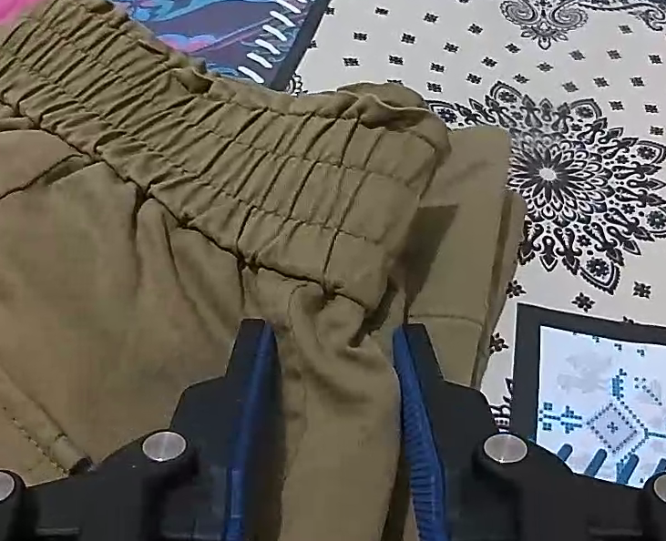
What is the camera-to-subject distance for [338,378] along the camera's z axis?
0.11m

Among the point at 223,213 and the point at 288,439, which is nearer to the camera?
the point at 288,439

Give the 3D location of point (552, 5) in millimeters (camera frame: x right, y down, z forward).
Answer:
(120, -140, 262)

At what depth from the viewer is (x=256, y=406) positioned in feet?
0.29

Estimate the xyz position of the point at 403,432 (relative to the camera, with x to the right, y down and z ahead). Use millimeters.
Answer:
(13, 30, 102)

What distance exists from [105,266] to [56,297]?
0.045ft

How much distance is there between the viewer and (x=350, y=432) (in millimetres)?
105

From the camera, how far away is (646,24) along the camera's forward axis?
242 millimetres

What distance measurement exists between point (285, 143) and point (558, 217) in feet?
0.34

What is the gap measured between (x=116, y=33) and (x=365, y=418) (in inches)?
5.79

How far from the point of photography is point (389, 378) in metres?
0.11

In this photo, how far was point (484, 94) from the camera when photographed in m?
0.23

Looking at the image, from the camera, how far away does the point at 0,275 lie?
0.380 ft

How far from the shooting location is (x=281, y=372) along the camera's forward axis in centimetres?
11.1

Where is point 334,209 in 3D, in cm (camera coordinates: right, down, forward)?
(0.0, -1.4, 12.6)

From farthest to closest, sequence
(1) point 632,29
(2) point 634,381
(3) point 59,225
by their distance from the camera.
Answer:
1. (1) point 632,29
2. (2) point 634,381
3. (3) point 59,225

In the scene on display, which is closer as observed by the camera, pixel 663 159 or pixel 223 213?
pixel 223 213

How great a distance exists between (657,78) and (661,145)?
50 mm

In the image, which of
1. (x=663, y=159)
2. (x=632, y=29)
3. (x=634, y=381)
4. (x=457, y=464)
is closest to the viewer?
(x=457, y=464)

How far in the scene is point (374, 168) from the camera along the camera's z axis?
12.9 centimetres

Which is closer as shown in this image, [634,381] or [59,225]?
[59,225]

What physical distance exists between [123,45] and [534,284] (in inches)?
6.07

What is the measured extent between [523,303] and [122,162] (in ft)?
0.40
